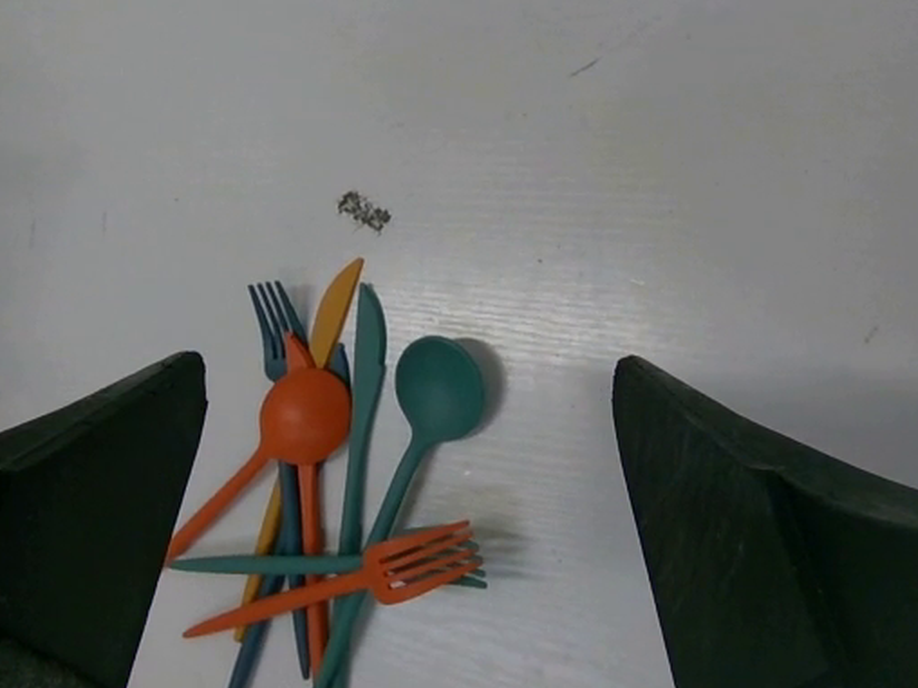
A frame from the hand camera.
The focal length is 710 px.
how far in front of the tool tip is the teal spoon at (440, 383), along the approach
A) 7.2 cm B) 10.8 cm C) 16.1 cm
A) 7.2 cm
